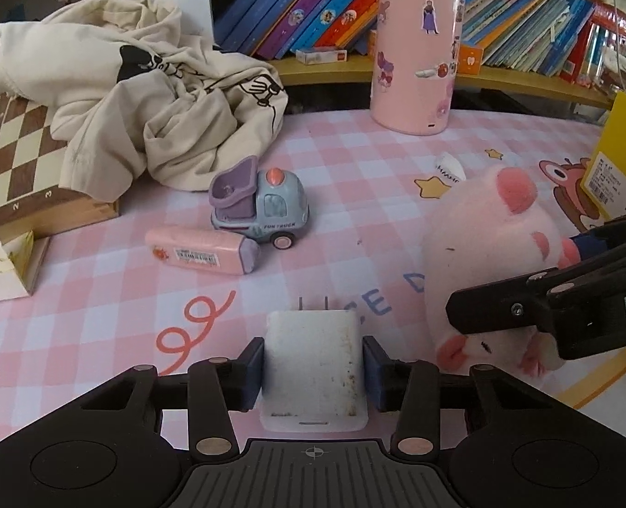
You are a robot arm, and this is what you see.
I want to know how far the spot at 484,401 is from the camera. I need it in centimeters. 7.1 cm
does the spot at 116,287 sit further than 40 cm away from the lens nope
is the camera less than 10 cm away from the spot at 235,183 nope
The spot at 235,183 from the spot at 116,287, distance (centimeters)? 10.1 cm
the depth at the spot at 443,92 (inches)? 11.4 in
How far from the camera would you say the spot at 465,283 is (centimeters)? 13.1 cm
